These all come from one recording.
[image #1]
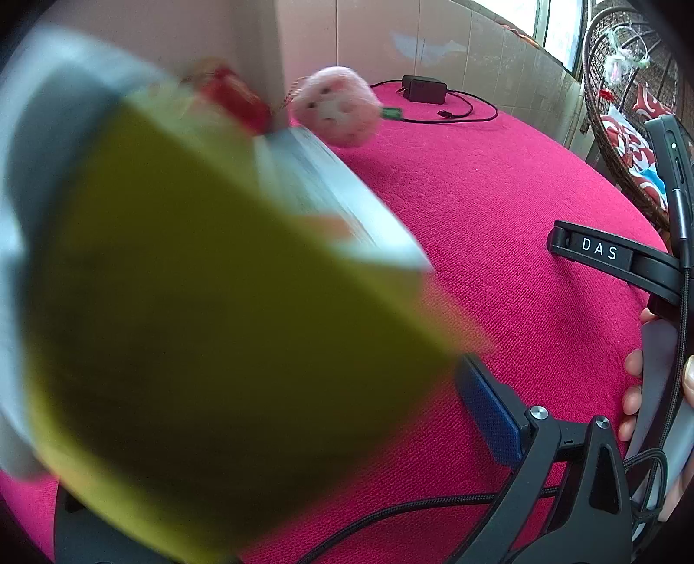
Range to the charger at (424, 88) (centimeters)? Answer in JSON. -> {"value_cm": 32.3}
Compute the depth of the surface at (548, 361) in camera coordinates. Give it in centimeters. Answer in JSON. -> {"value_cm": 10.6}
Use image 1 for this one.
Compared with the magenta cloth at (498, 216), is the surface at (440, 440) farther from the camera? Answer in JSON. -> {"value": false}
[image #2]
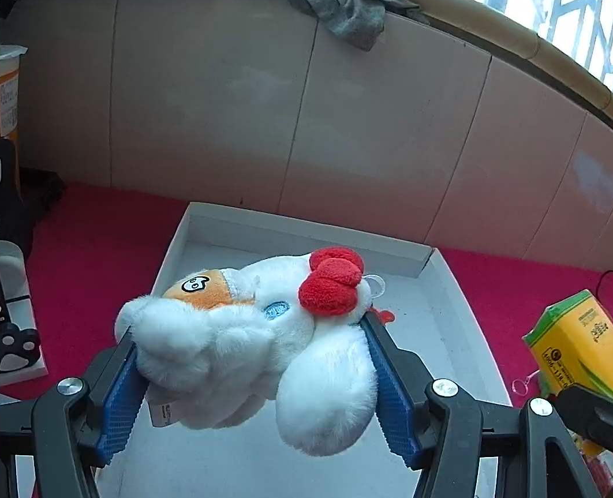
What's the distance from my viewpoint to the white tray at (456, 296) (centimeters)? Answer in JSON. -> {"value_cm": 31.1}
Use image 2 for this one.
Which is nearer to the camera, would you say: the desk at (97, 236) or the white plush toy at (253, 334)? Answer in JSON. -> {"value": "white plush toy"}
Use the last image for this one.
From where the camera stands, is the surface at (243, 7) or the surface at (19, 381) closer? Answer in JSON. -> {"value": "surface at (19, 381)"}
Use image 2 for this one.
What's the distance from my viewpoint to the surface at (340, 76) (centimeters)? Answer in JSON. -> {"value_cm": 32.2}
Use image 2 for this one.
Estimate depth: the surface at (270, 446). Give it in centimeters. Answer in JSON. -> {"value_cm": 19.3}
